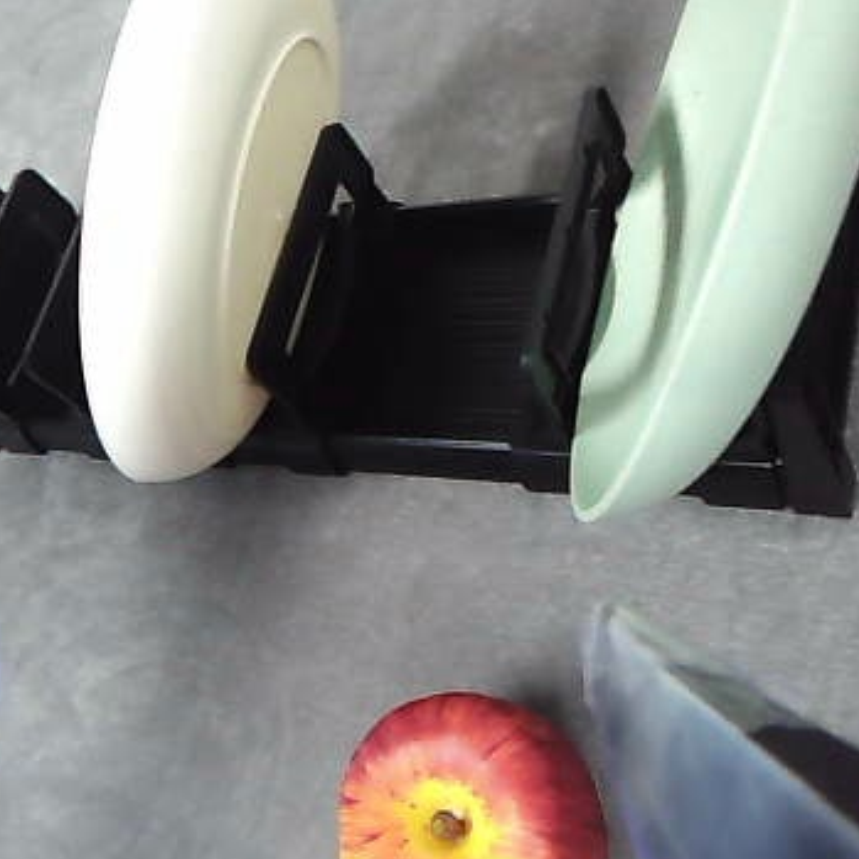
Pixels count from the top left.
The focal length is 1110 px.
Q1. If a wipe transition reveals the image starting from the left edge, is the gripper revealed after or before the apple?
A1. before

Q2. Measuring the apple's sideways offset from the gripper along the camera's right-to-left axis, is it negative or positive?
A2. negative

